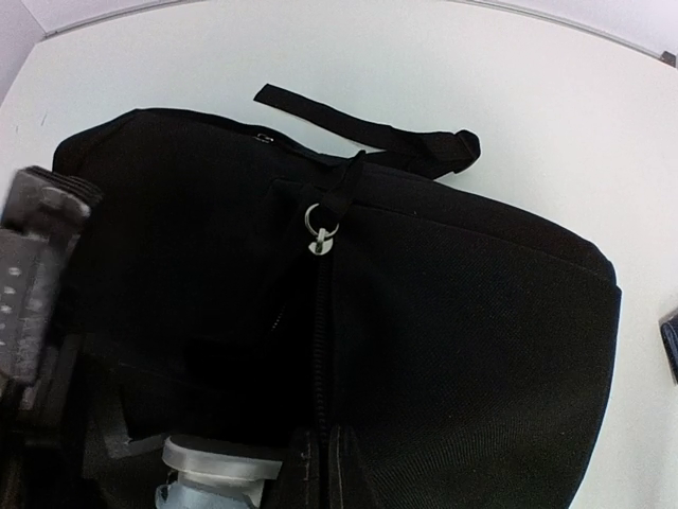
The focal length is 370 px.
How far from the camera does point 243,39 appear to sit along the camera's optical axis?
1.223 ft

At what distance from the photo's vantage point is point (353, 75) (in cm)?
34.8

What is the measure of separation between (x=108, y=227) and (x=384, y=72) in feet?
0.986

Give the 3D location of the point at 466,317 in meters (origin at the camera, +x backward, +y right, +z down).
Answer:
(-0.143, 0.056, 0.026)

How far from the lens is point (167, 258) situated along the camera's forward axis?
182 millimetres

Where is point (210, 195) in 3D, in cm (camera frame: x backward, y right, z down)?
(-18.2, -6.3, -3.1)

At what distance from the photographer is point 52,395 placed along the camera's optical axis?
0.097m

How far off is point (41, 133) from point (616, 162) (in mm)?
704

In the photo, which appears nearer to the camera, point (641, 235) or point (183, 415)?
point (183, 415)

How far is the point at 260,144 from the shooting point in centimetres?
18.3

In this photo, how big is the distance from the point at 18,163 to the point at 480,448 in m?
0.561

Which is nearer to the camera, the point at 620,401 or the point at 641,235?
the point at 620,401

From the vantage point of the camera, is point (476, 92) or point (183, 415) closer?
point (183, 415)

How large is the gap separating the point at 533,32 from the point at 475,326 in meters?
0.439

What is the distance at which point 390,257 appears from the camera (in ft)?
0.479

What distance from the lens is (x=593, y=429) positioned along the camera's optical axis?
0.429 feet

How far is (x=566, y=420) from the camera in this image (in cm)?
13.2

